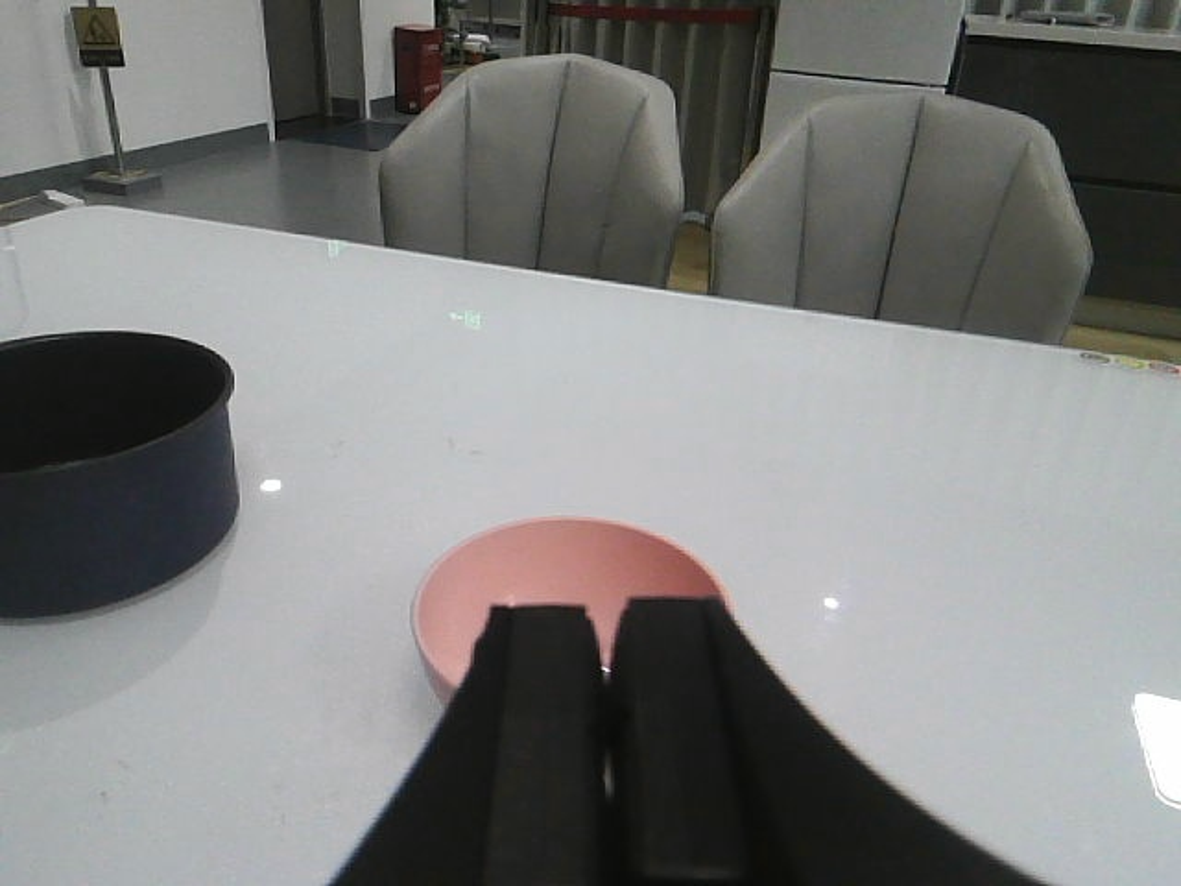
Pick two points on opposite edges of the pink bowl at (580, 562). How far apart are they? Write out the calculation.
Real size ~ 13.1 cm
Edges: (414, 626), (701, 563)
Apparent size = sqrt((701 - 414)**2 + (626 - 563)**2) = 294 px
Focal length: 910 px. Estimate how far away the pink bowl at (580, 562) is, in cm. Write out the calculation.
Distance from the camera = focal length * real size / apparent size = 910 * 13.1 / 294 = 40.5 cm
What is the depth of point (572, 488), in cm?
58.5
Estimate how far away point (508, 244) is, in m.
1.47
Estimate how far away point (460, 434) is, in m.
0.64
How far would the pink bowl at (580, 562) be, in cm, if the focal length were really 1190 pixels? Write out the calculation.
Distance from the camera = focal length * real size / apparent size = 1190 * 13.1 / 294 = 53.0 cm
